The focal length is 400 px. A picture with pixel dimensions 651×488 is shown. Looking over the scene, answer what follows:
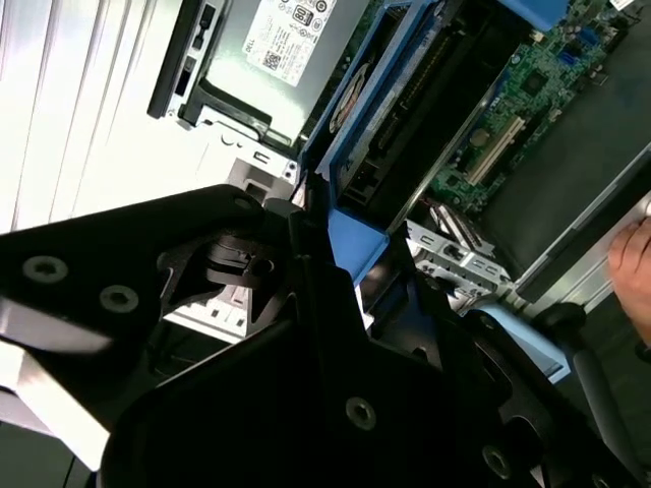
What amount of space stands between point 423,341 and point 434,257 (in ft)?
0.98

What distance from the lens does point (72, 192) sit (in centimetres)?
49.0

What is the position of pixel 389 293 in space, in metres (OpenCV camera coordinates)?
(0.021, 0.017, 0.130)

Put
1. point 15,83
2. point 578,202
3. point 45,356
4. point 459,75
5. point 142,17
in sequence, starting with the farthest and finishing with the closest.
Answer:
point 15,83
point 142,17
point 578,202
point 459,75
point 45,356

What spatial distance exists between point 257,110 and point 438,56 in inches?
7.57

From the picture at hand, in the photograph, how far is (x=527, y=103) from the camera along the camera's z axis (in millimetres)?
427

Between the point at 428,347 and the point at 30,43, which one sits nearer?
the point at 428,347

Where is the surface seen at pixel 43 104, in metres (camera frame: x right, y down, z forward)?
(-0.307, -0.151, 0.435)

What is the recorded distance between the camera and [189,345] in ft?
5.64

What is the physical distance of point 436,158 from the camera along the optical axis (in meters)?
0.13

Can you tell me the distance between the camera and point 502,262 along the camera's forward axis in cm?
39.9

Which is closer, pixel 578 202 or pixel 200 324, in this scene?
pixel 578 202

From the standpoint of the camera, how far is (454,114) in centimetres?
12.4

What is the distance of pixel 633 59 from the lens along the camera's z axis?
37.5 centimetres

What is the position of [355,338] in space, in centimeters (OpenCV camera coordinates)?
(0.6, 1.9, 7.9)

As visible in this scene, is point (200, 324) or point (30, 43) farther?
point (200, 324)

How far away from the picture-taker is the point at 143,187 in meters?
0.49

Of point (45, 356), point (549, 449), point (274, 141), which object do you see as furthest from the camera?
point (274, 141)

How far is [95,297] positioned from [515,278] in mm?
368

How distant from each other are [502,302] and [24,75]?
2.165ft

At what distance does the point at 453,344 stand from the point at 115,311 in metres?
0.07

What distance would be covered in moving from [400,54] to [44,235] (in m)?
0.11

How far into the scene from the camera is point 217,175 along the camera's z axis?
0.48 metres
